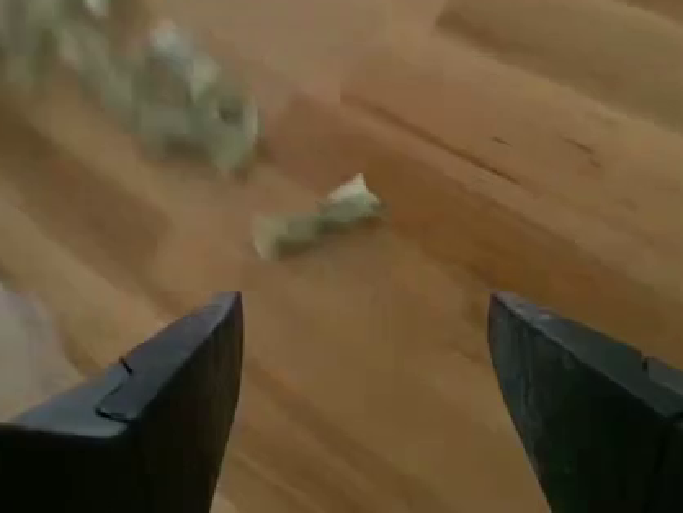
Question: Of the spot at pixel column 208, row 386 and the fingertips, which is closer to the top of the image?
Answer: the fingertips

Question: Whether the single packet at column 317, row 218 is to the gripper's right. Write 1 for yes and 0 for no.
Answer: 0

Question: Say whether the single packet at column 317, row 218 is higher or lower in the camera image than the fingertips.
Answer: higher

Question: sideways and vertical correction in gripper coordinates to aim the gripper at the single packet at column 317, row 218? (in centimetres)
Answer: left 1.3cm, then down 2.7cm

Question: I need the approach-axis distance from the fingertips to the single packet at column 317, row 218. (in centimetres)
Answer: 12.6cm

